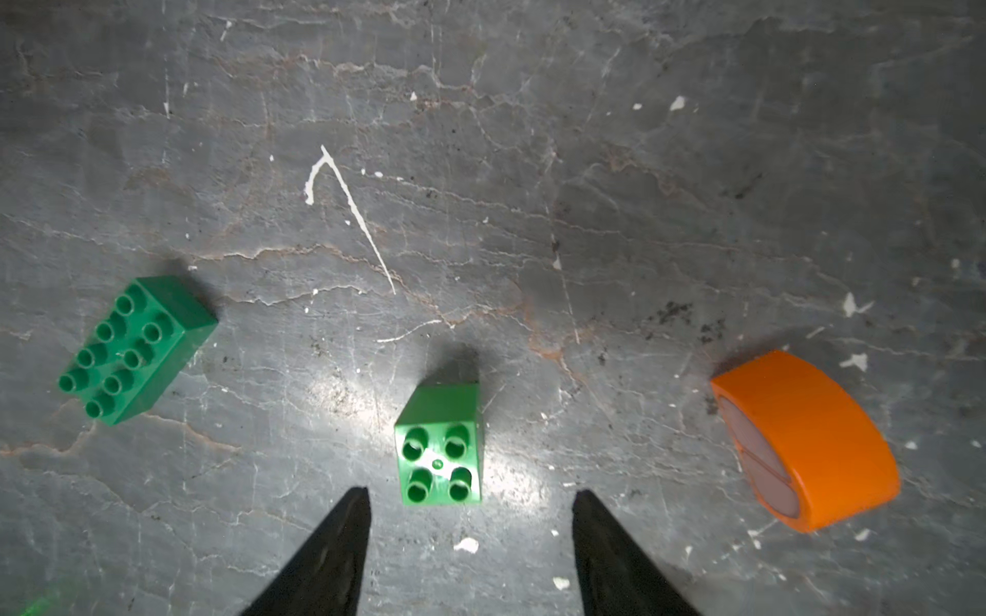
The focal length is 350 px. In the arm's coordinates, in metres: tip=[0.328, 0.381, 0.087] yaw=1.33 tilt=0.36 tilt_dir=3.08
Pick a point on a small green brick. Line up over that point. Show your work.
Small green brick: at (438, 445)
Spot straight below the gripper: (483, 439)
Error right in the image ≈ -0.018 m
Error up in the image ≈ -0.003 m
Image right, in the arm's axes = (cos(yaw), sin(yaw)) = (cos(1.33), sin(1.33)) = (0.238, 0.971)
Image up, in the arm's axes = (-sin(yaw), cos(yaw)) = (-0.971, 0.238)
Move = error right · image right + error up · image up = -0.018 · (0.238, 0.971) + (-0.003) · (-0.971, 0.238) = (-0.001, -0.018) m
Target = tip + move = (0.328, 0.381) + (-0.001, -0.018) = (0.327, 0.363) m
Distance to move = √((-0.001)² + (-0.018)²) = 0.018 m
Lined up before moving (within 0.02 m)? 0.018 < 0.02, so yes
